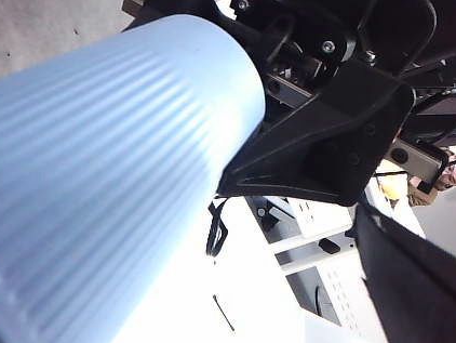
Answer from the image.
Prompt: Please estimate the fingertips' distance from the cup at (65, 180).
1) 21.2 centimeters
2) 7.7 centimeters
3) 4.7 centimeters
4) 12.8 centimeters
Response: 3

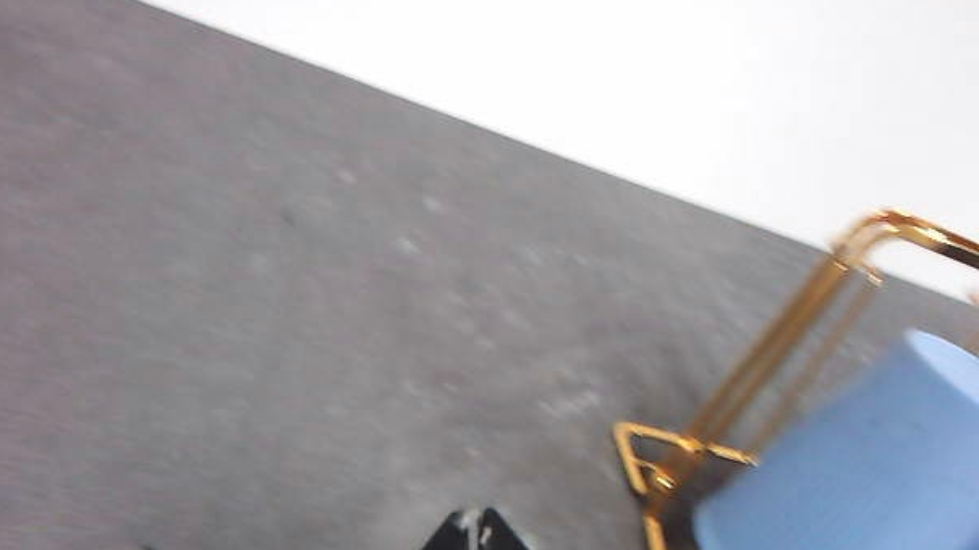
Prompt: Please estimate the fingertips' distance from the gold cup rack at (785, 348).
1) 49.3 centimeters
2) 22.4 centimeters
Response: 2

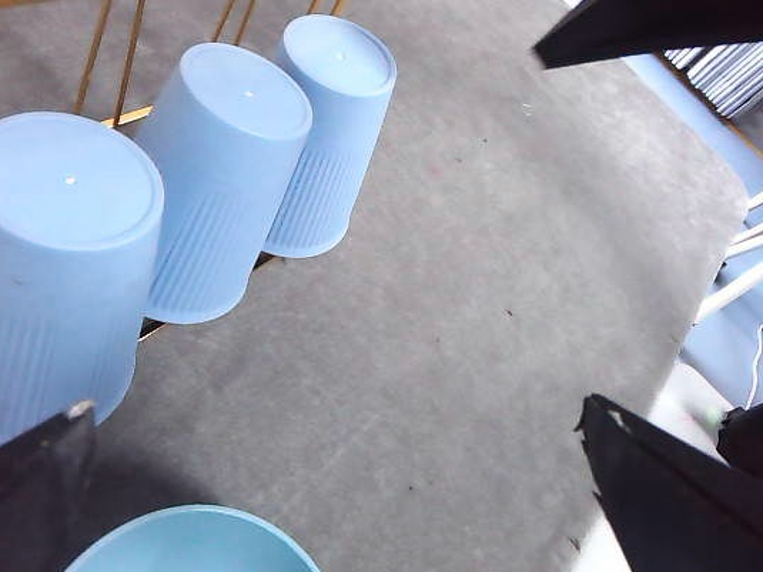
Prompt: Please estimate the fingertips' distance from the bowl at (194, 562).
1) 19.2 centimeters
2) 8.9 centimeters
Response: 1

